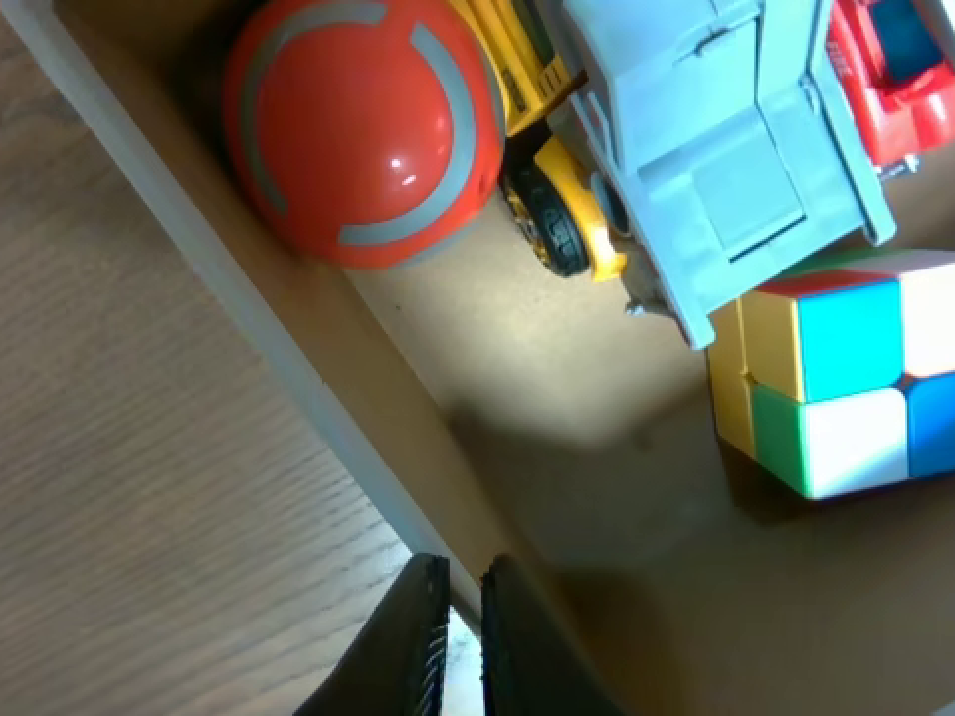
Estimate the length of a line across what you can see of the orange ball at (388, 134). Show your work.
True size ≈ 4.9 cm
Edges: (225, 134), (502, 134)
Size in the image = 502 - 225 = 277 px
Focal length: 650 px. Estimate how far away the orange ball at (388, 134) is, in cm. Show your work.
Depth = focal length * true size / size in the image = 650 * 4.9 / 277 = 11.5 cm
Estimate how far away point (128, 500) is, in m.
0.20
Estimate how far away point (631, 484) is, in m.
0.20
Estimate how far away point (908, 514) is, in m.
0.16
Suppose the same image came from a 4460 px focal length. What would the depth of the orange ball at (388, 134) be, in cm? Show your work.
Depth = focal length * true size / size in the image = 4460 * 4.9 / 277 = 78.9 cm
